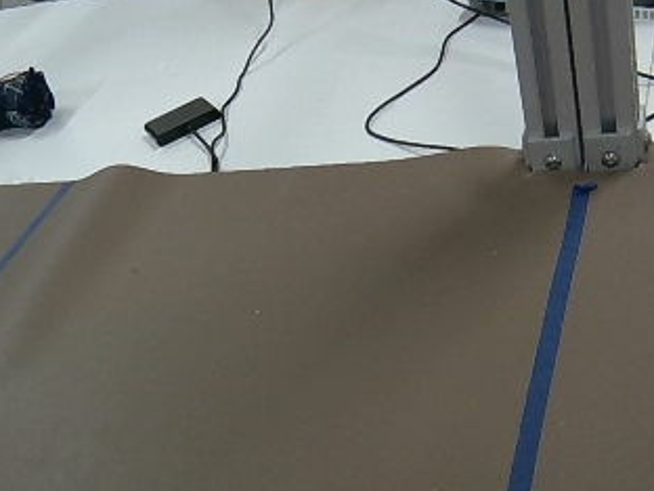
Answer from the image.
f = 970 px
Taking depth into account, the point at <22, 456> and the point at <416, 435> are 217 mm apart.
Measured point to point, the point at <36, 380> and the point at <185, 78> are 638 mm apart.
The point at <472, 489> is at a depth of 419 mm.
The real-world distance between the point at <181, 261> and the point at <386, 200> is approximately 139 mm.
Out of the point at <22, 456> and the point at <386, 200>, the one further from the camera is the point at <386, 200>.
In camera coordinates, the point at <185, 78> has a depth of 1142 mm.
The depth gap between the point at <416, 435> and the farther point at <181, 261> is 174 mm.
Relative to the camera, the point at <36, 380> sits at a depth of 566 mm.
